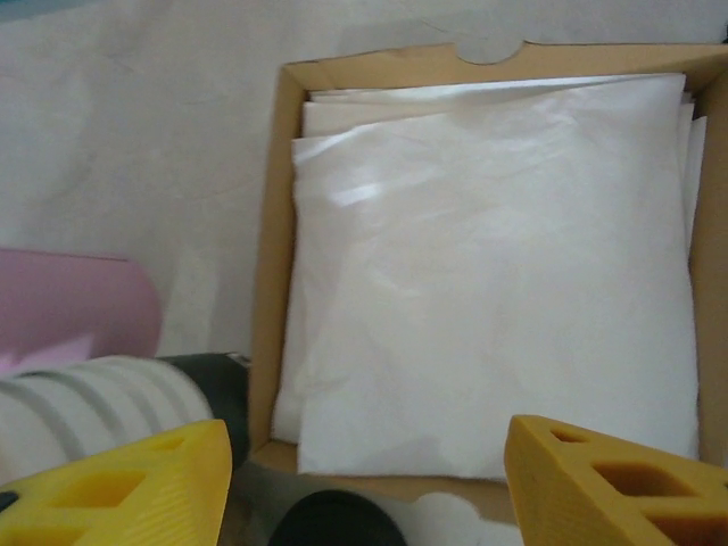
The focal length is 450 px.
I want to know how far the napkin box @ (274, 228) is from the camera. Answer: 24.5 cm
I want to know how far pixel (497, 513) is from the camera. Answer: 20.5 cm
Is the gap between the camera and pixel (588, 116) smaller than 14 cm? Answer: no
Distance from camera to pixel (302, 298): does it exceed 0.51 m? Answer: no
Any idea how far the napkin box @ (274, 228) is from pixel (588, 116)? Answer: 16.8 cm
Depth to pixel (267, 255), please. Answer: 24.1 cm
